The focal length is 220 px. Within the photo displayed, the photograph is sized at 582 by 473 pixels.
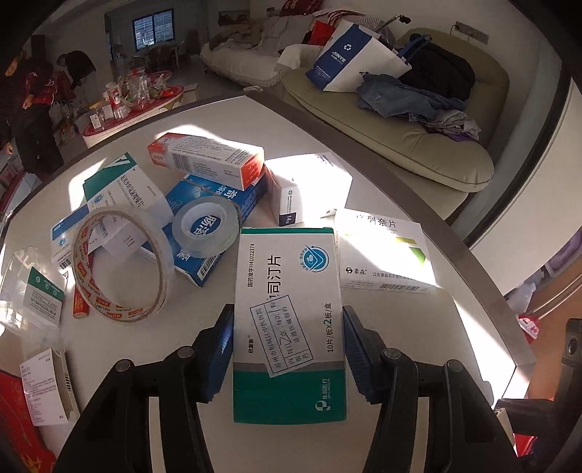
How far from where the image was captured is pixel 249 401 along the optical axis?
0.285 feet

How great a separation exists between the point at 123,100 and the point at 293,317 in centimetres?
144.0

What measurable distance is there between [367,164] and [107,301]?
343 millimetres

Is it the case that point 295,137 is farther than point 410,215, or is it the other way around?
point 295,137

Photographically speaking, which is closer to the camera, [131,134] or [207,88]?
[131,134]

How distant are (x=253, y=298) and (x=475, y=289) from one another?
0.235 metres

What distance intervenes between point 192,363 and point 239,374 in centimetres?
3.5

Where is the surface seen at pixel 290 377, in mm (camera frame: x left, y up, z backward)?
(-1, -60, -93)

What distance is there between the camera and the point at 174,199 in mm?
187

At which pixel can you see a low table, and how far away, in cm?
[143,115], 85.1 cm

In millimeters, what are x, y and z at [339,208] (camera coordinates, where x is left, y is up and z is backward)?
(-52, 43, -219)

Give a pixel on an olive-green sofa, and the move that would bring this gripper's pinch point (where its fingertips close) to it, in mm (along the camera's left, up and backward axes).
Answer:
[429, 145], offset (-401, 332, -352)

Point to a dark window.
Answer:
(155, 31)

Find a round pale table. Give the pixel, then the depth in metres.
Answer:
(367,174), 0.260 metres

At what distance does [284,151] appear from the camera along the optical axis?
27.9 cm

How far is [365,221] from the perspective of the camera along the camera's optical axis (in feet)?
0.700

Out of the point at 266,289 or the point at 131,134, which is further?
the point at 131,134

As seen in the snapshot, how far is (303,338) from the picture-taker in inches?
4.10

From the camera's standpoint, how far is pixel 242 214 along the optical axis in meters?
0.196

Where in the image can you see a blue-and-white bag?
(349, 61)

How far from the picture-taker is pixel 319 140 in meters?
0.301

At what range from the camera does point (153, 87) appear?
3.071 ft
